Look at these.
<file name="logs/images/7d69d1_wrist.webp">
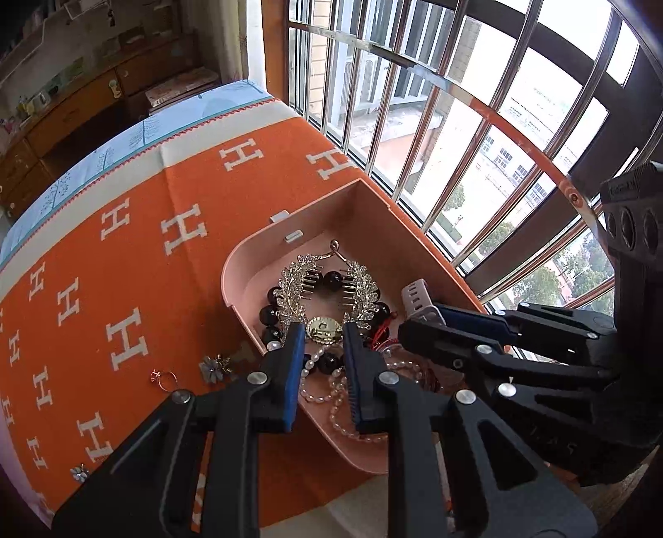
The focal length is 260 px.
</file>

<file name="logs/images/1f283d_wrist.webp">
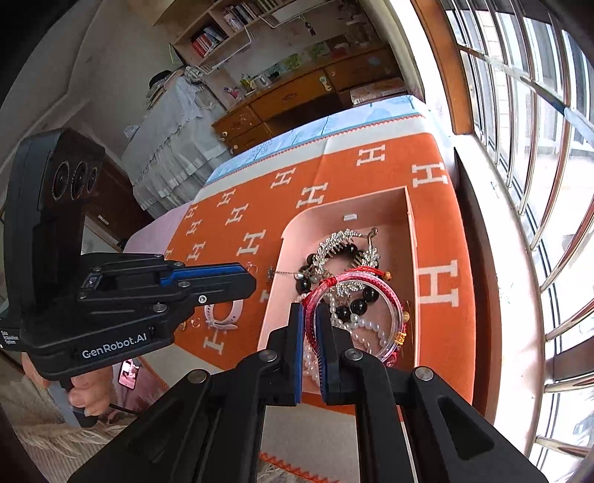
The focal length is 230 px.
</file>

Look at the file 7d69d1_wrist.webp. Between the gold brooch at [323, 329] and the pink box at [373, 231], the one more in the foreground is the gold brooch.
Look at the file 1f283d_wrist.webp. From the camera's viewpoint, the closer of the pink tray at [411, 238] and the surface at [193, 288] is the surface at [193, 288].
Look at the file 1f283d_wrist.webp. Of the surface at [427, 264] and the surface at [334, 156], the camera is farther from the surface at [334, 156].
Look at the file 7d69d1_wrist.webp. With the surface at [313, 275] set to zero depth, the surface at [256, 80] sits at 39.2 centimeters.
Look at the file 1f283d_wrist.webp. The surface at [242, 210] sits 44.8 centimeters from the camera.
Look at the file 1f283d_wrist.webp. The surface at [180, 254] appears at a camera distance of 50.5 centimeters.
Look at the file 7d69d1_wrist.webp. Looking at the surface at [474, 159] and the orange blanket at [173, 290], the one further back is the surface at [474, 159].
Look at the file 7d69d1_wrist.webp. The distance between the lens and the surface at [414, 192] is 62.9 centimeters.
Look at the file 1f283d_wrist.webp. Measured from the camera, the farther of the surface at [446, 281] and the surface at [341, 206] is the surface at [341, 206].
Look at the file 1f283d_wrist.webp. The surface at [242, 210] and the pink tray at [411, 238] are 36.0 centimeters apart.
